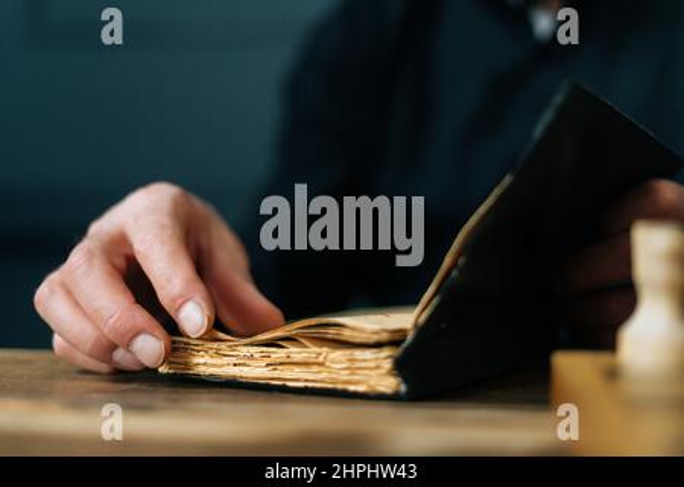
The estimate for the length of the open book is 0.26 m.
